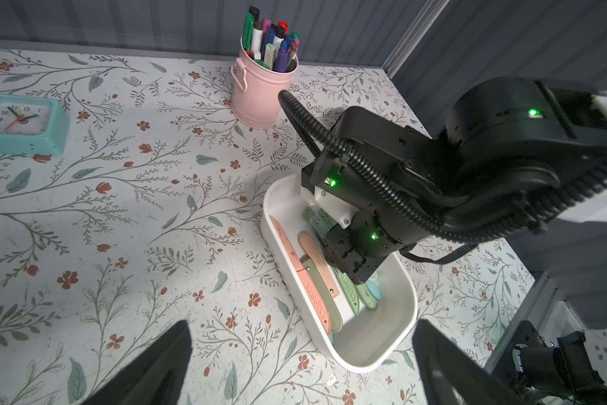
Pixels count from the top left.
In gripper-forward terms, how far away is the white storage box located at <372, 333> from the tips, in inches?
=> 5.5 inches
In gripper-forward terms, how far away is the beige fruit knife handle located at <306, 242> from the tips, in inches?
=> 9.1 inches
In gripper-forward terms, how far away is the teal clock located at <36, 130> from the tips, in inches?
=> 8.2 inches
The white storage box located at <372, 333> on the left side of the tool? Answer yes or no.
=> no
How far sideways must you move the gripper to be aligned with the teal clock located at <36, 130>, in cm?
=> left by 30.7 centimetres
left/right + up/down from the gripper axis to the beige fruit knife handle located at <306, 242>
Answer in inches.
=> right by 0.4 inches and down by 5.0 inches
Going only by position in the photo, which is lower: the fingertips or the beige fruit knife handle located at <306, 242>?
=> the fingertips
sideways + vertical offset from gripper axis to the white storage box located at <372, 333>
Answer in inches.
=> right by 3.9 inches and down by 8.1 inches
